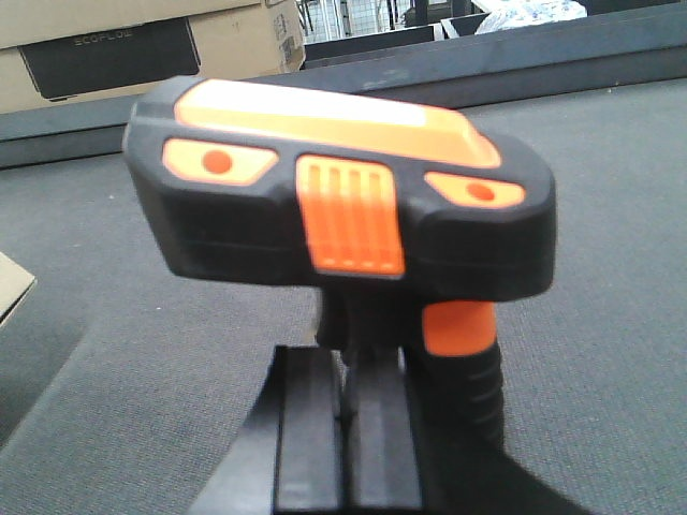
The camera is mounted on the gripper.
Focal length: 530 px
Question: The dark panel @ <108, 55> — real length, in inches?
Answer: 9.3 inches

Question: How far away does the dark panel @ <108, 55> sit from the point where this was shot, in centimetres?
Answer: 71.9 centimetres

